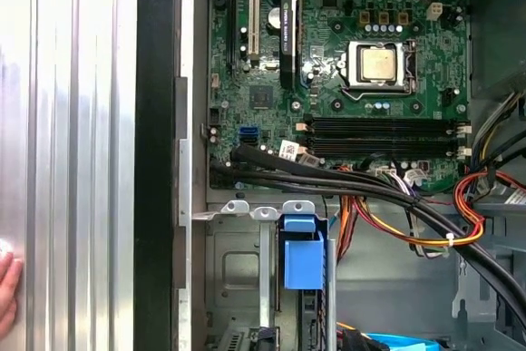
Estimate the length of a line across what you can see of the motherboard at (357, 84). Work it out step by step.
True size ≈ 24.3 cm
Edge pixels: (209, 84), (466, 84)
Size in the image = 466 - 209 = 257 px
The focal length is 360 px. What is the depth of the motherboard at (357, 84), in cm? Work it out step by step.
Depth = focal length * true size / size in the image = 360 * 24.3 / 257 = 34.0 cm
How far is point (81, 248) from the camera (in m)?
0.345
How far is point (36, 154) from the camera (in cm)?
34.5
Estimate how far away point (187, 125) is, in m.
0.182
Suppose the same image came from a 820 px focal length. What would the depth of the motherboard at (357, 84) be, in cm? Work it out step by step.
Depth = focal length * true size / size in the image = 820 * 24.3 / 257 = 77.5 cm
